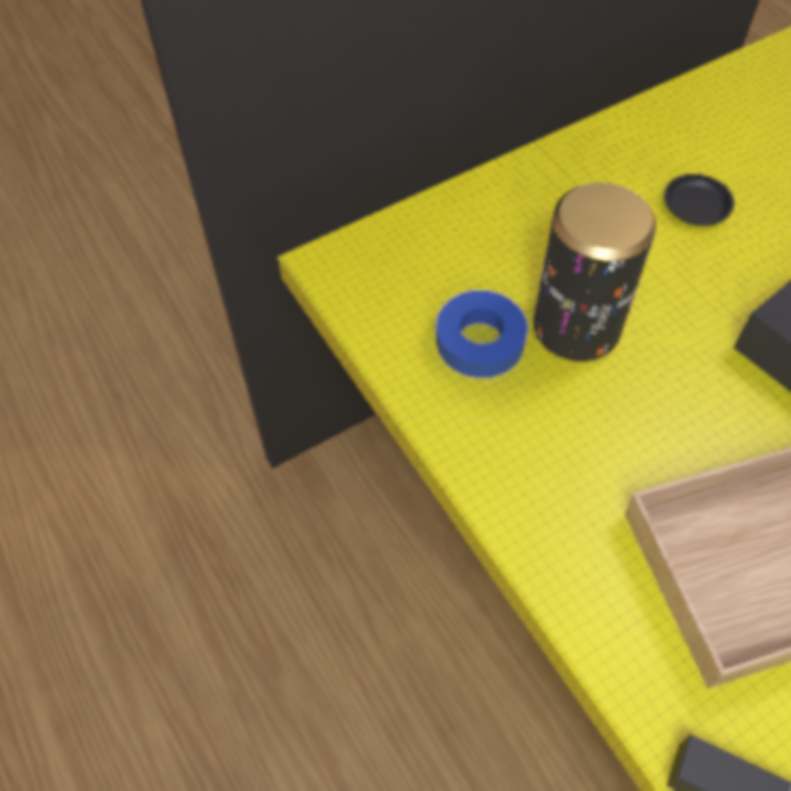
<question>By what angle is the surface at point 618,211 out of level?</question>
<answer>0 degrees</answer>
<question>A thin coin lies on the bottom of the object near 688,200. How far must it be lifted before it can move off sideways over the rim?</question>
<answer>0.7 centimetres</answer>
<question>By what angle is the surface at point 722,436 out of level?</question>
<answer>0 degrees</answer>
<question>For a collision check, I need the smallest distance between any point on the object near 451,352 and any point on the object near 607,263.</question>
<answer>0.7 centimetres</answer>
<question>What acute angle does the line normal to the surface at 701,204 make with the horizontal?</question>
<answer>89 degrees</answer>
